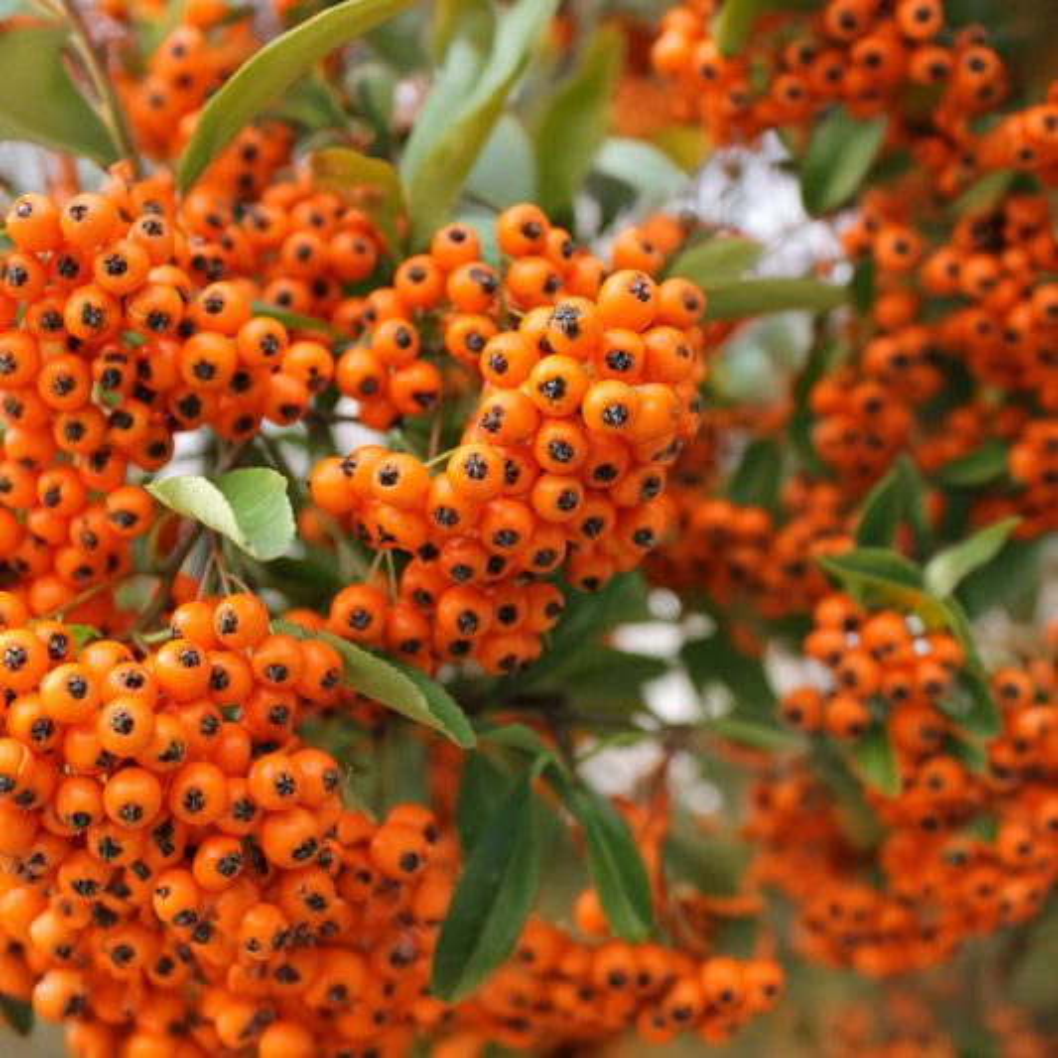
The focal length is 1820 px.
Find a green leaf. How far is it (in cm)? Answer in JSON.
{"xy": [491, 898], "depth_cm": 25.6}
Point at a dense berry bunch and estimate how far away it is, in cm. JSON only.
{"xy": [519, 437], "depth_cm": 21.3}
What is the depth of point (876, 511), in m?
0.28
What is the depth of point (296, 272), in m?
0.26
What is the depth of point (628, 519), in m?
0.23
